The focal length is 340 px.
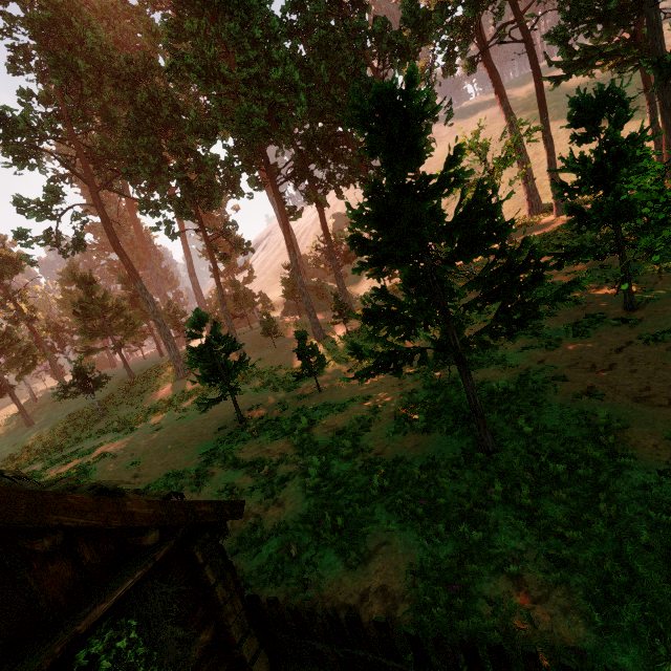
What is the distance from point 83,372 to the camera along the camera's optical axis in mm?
27031

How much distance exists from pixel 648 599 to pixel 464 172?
7404mm

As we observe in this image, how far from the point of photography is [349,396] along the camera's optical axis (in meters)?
16.0

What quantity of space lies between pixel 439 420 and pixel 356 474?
311 cm

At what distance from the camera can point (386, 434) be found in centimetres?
1116

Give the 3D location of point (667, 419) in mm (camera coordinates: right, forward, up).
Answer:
(7503, 7586, -1908)

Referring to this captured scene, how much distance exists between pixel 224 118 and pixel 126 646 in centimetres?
2582

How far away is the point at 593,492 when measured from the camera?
6477 mm

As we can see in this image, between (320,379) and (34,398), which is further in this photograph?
(34,398)

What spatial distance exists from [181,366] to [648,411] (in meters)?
30.8

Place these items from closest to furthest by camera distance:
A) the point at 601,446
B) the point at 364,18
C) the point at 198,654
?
the point at 198,654, the point at 601,446, the point at 364,18

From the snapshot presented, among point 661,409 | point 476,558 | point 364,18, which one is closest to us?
point 476,558

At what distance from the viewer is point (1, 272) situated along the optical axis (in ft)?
111

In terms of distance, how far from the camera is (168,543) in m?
4.64

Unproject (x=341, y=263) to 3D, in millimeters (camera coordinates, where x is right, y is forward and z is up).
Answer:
(713, 41500, 8884)

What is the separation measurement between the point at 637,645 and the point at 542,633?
1.13 meters

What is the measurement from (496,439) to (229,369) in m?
13.5

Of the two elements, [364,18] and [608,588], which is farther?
[364,18]

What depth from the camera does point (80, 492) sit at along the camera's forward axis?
407 centimetres

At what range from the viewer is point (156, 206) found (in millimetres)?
26062

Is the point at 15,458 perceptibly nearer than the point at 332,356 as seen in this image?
No

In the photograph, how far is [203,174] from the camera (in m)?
26.0

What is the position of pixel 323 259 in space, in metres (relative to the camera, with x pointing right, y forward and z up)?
(-1.86, 51.69, 11.71)
